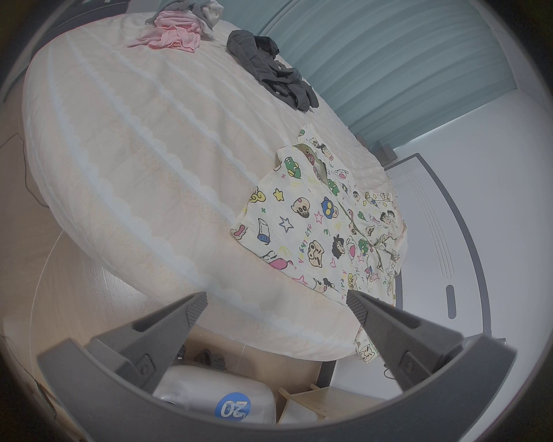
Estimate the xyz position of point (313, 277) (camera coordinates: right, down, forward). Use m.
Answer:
(0.060, 0.089, 0.224)

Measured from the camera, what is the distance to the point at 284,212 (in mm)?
234

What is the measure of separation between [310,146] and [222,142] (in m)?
0.203

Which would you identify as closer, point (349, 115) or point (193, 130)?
point (193, 130)

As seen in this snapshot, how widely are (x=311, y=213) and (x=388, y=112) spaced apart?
5.467ft

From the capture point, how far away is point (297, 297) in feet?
0.652

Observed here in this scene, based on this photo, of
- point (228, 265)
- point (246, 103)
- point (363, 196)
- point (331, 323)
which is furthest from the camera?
point (363, 196)

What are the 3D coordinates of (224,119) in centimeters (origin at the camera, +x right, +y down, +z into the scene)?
(-8.6, -17.4, 21.6)

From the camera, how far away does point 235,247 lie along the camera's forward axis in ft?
0.542

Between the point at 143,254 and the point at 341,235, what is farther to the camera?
the point at 341,235

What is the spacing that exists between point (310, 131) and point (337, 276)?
1.350 feet

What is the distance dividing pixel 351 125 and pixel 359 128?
0.099 meters

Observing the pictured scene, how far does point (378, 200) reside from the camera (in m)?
0.544

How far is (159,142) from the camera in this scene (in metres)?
0.139

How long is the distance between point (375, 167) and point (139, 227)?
3.177 ft

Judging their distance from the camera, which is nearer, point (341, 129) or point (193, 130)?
point (193, 130)

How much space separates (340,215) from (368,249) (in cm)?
16.2

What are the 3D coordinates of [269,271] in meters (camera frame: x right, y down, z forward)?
(-0.008, 0.063, 0.183)

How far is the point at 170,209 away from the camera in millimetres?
133

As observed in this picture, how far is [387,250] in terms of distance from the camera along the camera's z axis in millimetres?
478

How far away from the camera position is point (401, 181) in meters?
0.963

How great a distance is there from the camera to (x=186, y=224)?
5.49 inches

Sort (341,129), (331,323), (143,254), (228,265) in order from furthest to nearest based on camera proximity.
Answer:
1. (341,129)
2. (331,323)
3. (228,265)
4. (143,254)
